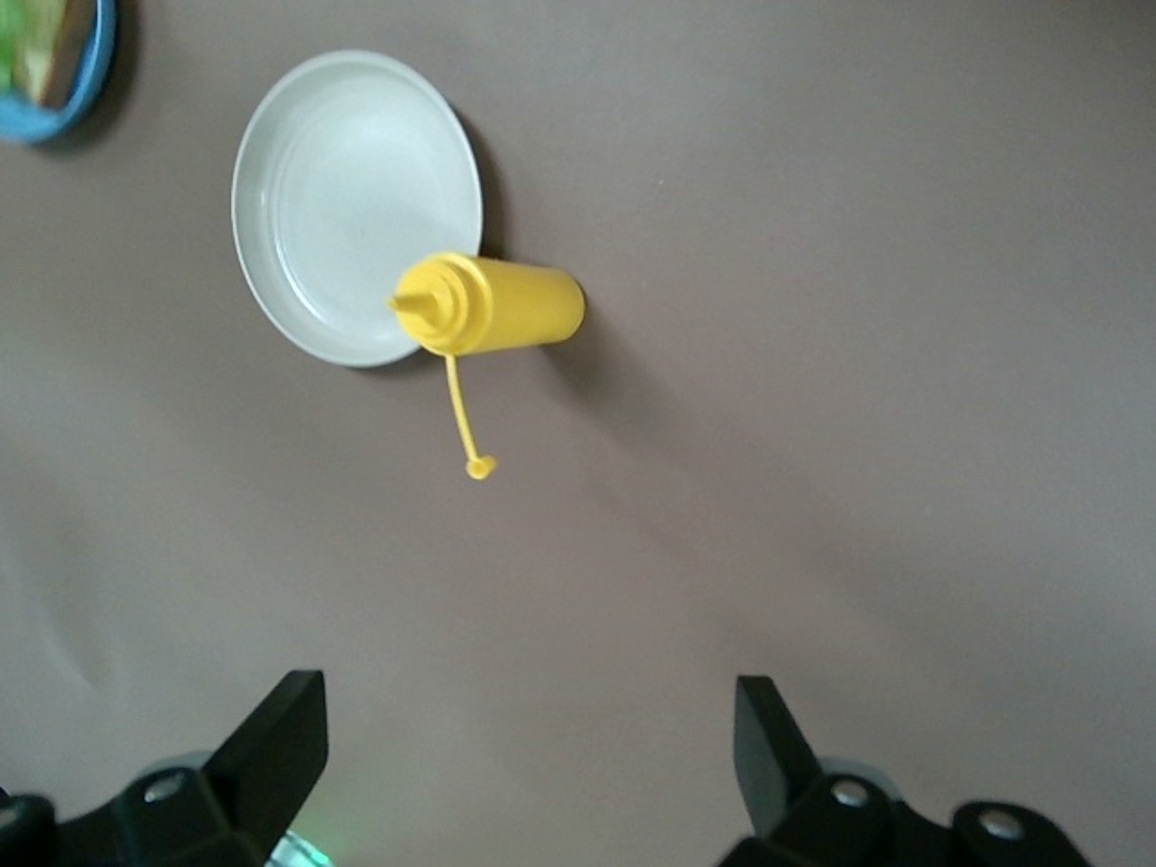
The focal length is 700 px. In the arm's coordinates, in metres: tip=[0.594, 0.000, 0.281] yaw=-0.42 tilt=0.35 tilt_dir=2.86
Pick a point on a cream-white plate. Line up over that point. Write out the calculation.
Cream-white plate: pixel (354, 176)
Spot straight below the gripper: (719, 460)
Error right in the image ≈ -0.248 m
Error up in the image ≈ 0.185 m
Image right, in the arm's axes = (cos(yaw), sin(yaw)) = (cos(-0.42), sin(-0.42)) = (0.913, -0.408)
Image up, in the arm's axes = (-sin(yaw), cos(yaw)) = (0.408, 0.913)
Move = error right × image right + error up × image up = -0.248 × (0.913, -0.408) + 0.185 × (0.408, 0.913) = (-0.151, 0.270) m
Target = tip + move = (0.594, 0.000) + (-0.151, 0.270) = (0.443, 0.270) m
Distance to move = √((-0.151)² + 0.270²) = 0.309 m
Lined up before the move (within 0.02 m)? 0.309 ≥ 0.02, so no
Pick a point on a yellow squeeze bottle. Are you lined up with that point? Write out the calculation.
Yellow squeeze bottle: pixel (463, 306)
Spot straight below the gripper: (719, 460)
Error right in the image ≈ -0.092 m
Error up in the image ≈ 0.093 m
Image right, in the arm's axes = (cos(yaw), sin(yaw)) = (cos(-0.42), sin(-0.42)) = (0.913, -0.408)
Image up, in the arm's axes = (-sin(yaw), cos(yaw)) = (0.408, 0.913)
Move = error right × image right + error up × image up = -0.092 × (0.913, -0.408) + 0.093 × (0.408, 0.913) = (-0.046, 0.122) m
Target = tip + move = (0.594, 0.000) + (-0.046, 0.122) = (0.548, 0.122) m
Distance to move = √((-0.046)² + 0.122²) = 0.130 m
Lined up (within 0.02 m)? 0.130 ≥ 0.02, so no
